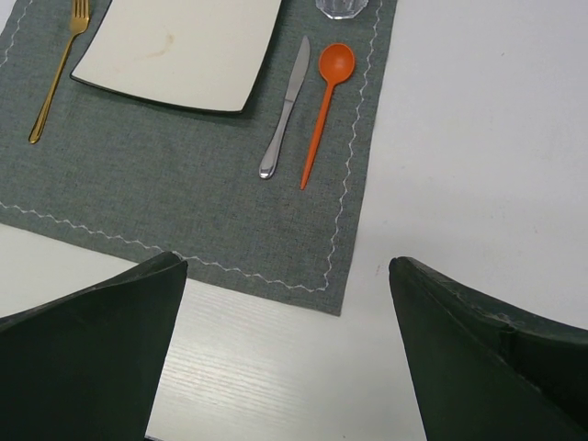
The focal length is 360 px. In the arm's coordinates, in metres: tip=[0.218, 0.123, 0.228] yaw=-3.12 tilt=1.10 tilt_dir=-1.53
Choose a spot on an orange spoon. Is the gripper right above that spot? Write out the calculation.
Orange spoon: at (337, 59)
Spot straight below the gripper: (300, 287)
Offset right in the image ≈ 0.046 m
Offset up in the image ≈ 0.259 m
Image right, in the arm's axes = (cos(yaw), sin(yaw)) = (cos(-3.12), sin(-3.12)) = (-1.000, -0.022)
Image up, in the arm's axes = (-sin(yaw), cos(yaw)) = (0.022, -1.000)
Move = offset right * image right + offset up * image up = 0.046 * (-1.000, -0.022) + 0.259 * (0.022, -1.000) = (-0.040, -0.260) m
Target = tip + move = (0.218, 0.123) + (-0.040, -0.260) = (0.178, -0.137) m
Distance to move = sqrt((-0.040)^2 + (-0.260)^2) = 0.263 m
Lined up (within 0.02 m)? 0.263 >= 0.02, so no
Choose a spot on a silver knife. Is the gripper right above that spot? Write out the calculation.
Silver knife: at (268, 164)
Spot straight below the gripper: (300, 287)
Offset right in the image ≈ -0.033 m
Offset up in the image ≈ 0.133 m
Image right, in the arm's axes = (cos(yaw), sin(yaw)) = (cos(-3.12), sin(-3.12)) = (-1.000, -0.022)
Image up, in the arm's axes = (-sin(yaw), cos(yaw)) = (0.022, -1.000)
Move = offset right * image right + offset up * image up = -0.033 * (-1.000, -0.022) + 0.133 * (0.022, -1.000) = (0.036, -0.132) m
Target = tip + move = (0.218, 0.123) + (0.036, -0.132) = (0.254, -0.009) m
Distance to move = sqrt(0.036^2 + (-0.132)^2) = 0.137 m
Lined up (within 0.02 m)? 0.137 >= 0.02, so no
